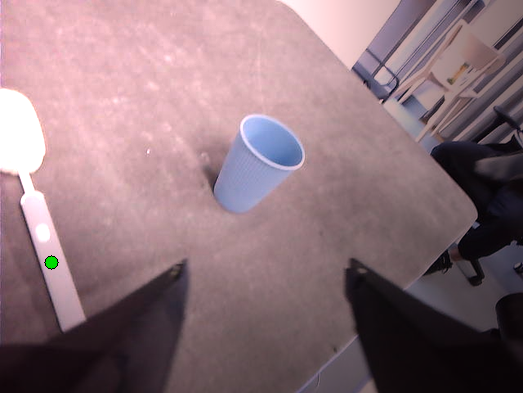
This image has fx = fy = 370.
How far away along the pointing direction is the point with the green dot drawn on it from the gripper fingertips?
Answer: 16.6 centimeters from the fingertips.
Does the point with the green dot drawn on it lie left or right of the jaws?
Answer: Should be left.
